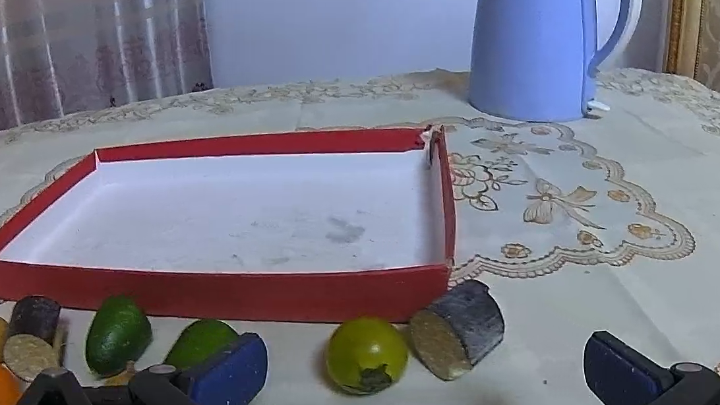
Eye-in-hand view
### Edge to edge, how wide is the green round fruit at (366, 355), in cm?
3.6 cm

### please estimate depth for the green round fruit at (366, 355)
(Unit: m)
0.191 m

